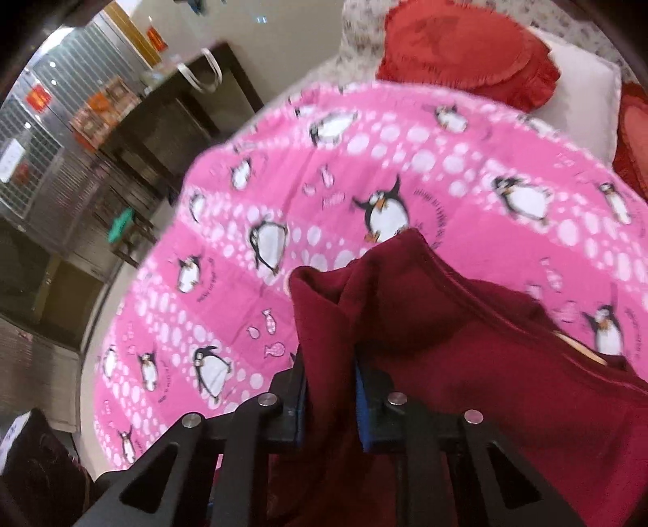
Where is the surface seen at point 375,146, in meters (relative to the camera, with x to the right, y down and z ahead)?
(0.040, -0.114, 0.176)

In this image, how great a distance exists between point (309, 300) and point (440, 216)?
10.5 cm

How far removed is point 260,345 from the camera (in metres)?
0.199

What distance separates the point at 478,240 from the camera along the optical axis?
0.428 feet

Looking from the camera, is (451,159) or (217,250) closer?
(451,159)

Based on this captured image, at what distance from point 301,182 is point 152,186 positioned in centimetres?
208.1

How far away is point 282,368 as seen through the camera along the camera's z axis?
0.616 ft

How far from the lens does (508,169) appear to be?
0.463 feet

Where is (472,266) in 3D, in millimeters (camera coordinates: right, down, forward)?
(86, -13, 129)

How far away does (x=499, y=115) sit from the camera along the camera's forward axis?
16.1 centimetres

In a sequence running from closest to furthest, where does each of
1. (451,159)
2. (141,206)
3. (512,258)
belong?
1. (512,258)
2. (451,159)
3. (141,206)

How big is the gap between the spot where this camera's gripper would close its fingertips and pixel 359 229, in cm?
8.8

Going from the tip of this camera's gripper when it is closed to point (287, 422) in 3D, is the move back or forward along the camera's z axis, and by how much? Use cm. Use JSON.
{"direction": "back", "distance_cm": 5.9}

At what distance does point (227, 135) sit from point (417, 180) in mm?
2156

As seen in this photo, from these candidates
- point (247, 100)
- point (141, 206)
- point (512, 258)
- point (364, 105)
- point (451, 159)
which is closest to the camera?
point (512, 258)

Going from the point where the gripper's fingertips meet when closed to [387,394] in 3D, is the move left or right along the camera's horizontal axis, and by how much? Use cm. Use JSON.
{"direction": "right", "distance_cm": 2.0}

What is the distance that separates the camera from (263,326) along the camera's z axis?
0.203 metres

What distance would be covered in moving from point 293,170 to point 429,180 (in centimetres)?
11.6

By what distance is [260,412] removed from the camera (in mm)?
69

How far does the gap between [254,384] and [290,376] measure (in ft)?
0.390

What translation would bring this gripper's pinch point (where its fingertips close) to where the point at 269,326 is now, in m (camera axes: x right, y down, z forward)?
(-0.047, -0.005, 0.071)

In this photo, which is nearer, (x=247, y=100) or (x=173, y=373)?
(x=173, y=373)

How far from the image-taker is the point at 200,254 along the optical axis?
0.249 meters

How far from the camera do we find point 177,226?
31.2cm

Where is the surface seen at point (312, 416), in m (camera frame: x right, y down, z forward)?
(-0.005, 0.049, 0.087)

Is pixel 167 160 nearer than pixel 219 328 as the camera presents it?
No

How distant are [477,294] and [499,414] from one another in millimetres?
67
